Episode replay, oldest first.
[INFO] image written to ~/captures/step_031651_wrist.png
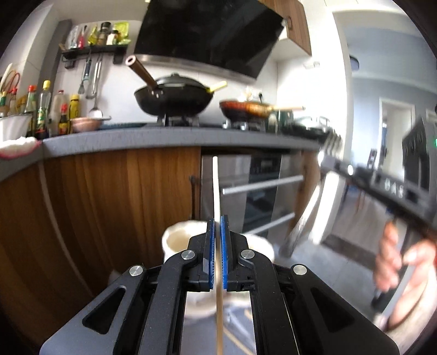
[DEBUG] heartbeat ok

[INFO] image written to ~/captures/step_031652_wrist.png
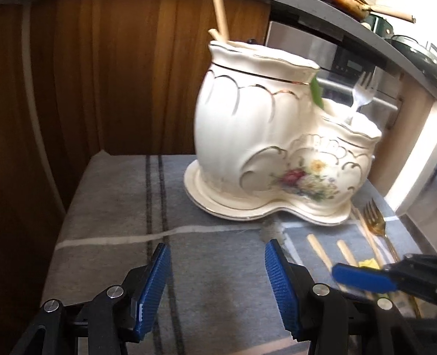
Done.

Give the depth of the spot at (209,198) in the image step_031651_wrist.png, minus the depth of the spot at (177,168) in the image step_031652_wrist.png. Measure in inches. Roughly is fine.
12 inches.
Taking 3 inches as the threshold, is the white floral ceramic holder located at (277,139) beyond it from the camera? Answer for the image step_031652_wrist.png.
Yes.
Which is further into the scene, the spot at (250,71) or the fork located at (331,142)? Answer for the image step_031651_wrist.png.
The spot at (250,71).
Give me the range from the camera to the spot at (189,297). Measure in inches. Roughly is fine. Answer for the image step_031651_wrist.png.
About 7 inches.
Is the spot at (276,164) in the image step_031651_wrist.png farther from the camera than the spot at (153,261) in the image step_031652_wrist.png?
Yes.
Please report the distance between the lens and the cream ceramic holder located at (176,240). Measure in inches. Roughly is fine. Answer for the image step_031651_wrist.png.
About 9 inches.
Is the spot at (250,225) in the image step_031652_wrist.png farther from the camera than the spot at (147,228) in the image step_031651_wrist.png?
No.
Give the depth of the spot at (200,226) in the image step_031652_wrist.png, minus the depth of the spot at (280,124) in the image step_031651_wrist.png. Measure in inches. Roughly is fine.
-38 inches.
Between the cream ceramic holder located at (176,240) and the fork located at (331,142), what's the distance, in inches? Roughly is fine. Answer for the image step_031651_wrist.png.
About 40 inches.
